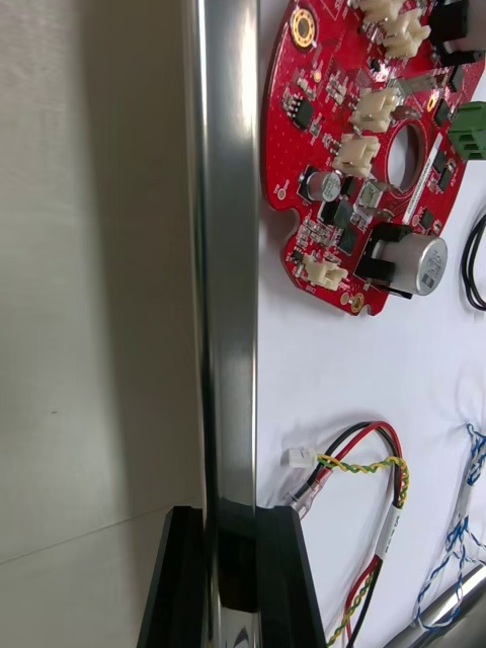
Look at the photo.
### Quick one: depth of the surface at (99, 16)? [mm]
86

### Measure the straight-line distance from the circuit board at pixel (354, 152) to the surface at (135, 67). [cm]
5.9

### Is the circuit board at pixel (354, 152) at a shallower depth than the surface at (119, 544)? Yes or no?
Yes.

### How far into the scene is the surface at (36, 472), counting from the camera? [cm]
10.9

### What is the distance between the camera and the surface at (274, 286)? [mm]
128

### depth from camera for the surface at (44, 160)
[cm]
8.9

